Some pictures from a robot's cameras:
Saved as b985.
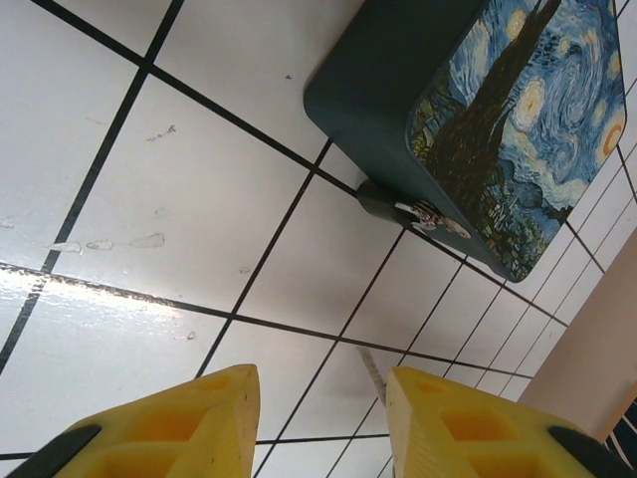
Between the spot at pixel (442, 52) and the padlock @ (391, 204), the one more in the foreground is the spot at pixel (442, 52).
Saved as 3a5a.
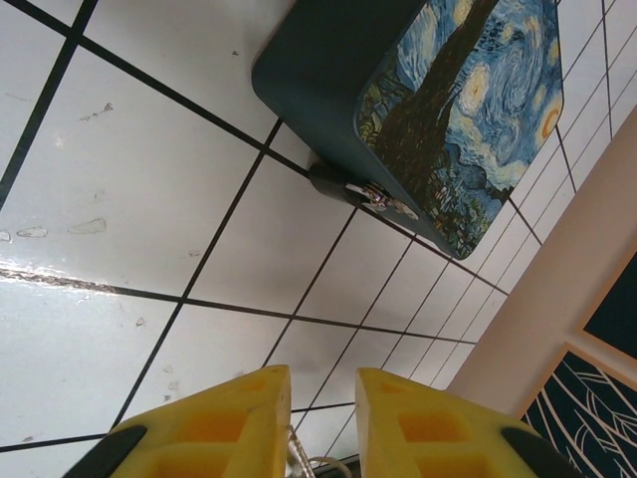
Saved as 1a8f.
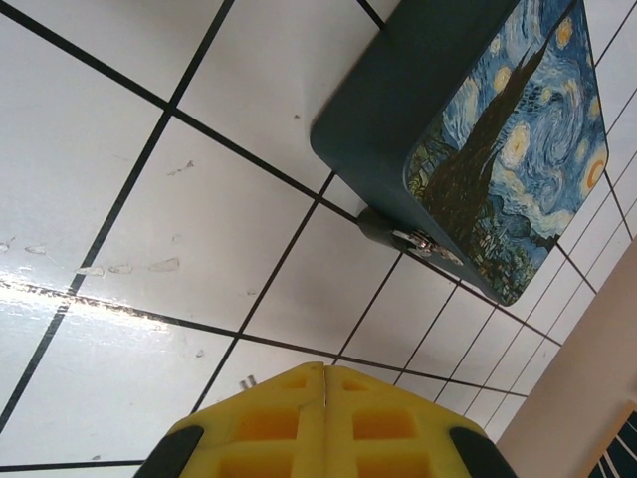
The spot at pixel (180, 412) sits 0.25 m from the camera.
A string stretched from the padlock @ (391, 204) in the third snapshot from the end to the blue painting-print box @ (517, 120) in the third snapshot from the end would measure 0.08 m.
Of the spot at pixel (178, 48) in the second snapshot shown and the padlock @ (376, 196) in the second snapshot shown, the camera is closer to the spot at pixel (178, 48) in the second snapshot shown.
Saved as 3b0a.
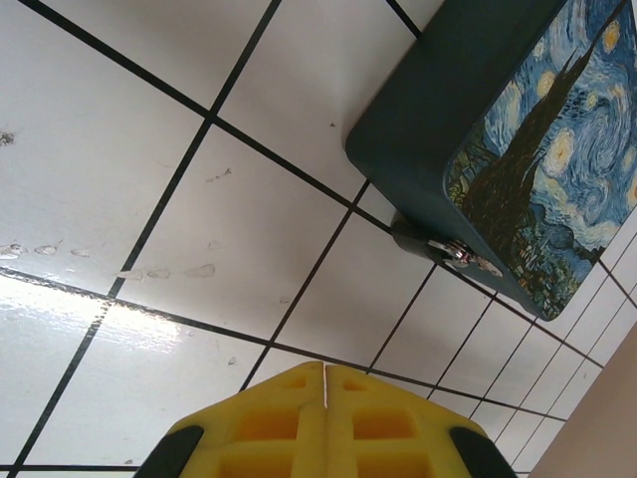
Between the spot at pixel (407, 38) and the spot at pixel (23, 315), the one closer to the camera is the spot at pixel (23, 315).
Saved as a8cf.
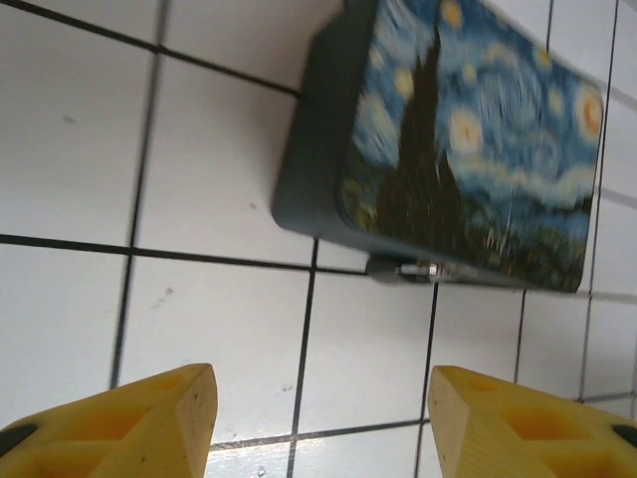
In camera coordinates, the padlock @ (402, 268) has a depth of 0.22 m.
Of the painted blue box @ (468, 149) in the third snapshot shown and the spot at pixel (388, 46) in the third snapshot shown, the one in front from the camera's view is the painted blue box @ (468, 149) in the third snapshot shown.
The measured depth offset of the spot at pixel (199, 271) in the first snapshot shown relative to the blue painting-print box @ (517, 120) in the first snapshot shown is 0.03 m.
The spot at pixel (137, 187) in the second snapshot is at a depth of 0.18 m.
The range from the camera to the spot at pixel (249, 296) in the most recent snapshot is 0.22 m.
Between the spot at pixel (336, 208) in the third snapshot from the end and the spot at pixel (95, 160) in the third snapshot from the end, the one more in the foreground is the spot at pixel (95, 160) in the third snapshot from the end.
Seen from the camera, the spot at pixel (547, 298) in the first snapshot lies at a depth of 0.52 m.
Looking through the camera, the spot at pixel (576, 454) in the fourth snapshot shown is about 0.61 m away.
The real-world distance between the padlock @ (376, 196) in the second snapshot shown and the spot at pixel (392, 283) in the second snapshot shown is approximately 0.18 m.
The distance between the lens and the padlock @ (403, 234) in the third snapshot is 0.24 m.
